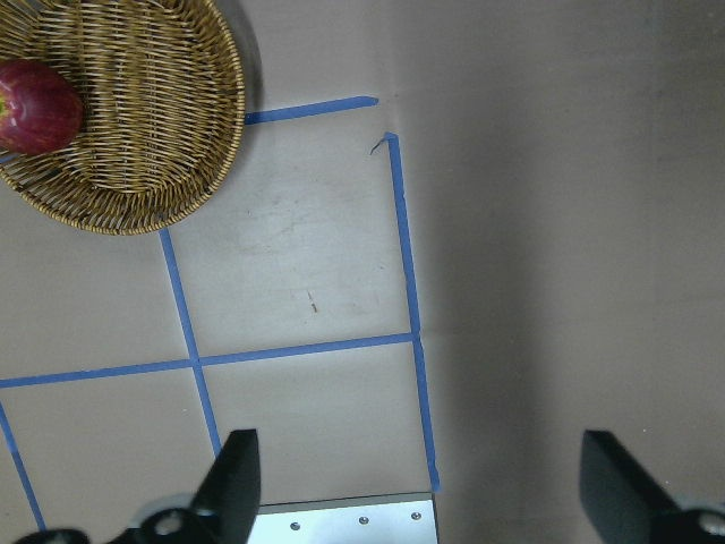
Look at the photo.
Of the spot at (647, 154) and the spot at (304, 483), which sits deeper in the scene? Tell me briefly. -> The spot at (304, 483), by depth.
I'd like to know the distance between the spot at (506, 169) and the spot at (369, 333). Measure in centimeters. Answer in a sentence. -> It's about 21.0 cm.
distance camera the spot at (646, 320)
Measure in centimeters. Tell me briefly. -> About 52.6 cm from the camera.
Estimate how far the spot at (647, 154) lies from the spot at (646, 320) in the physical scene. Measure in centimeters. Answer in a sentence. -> The distance is about 16.4 cm.
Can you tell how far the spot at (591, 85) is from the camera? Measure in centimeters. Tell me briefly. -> 47.3 cm.
